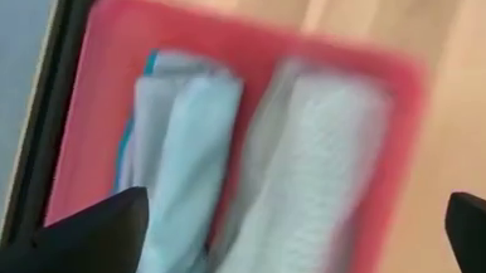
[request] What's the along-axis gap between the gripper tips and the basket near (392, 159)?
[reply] Estimated 147mm.
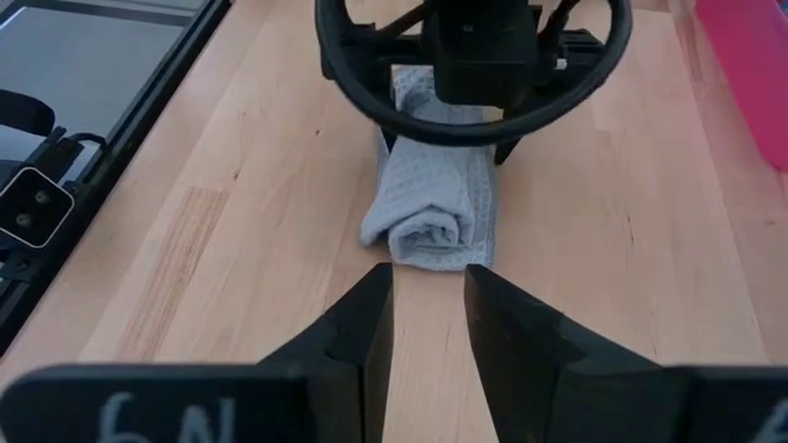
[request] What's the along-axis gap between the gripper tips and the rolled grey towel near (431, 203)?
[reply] Estimated 151mm.
